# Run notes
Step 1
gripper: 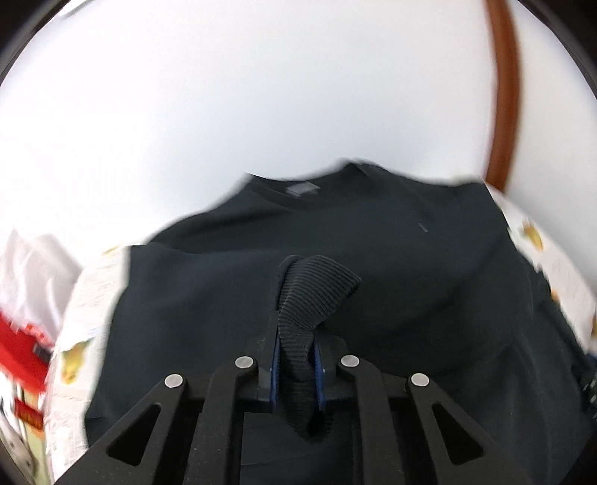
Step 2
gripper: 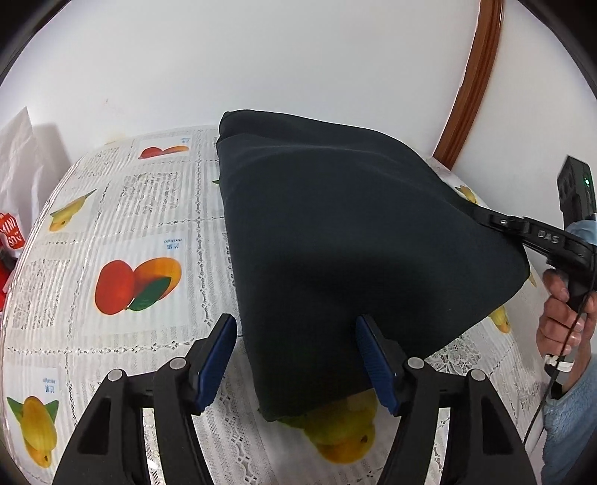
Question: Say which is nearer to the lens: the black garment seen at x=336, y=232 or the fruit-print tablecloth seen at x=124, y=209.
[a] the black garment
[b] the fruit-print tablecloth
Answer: [a] the black garment

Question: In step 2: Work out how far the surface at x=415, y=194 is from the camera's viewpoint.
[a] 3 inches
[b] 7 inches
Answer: [b] 7 inches

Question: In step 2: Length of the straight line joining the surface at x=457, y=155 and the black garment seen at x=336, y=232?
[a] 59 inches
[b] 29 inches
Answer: [b] 29 inches

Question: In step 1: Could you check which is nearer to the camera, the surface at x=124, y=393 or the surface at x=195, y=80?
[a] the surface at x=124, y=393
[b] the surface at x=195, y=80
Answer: [a] the surface at x=124, y=393

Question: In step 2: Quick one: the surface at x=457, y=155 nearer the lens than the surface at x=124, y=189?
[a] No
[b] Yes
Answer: [a] No

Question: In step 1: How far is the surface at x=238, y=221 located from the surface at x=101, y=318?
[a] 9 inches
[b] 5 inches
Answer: [a] 9 inches

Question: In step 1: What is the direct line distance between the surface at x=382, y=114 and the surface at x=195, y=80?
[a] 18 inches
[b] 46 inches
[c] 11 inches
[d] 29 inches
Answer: [c] 11 inches

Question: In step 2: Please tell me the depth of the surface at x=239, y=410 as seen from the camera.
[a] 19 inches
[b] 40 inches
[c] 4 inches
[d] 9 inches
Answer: [c] 4 inches

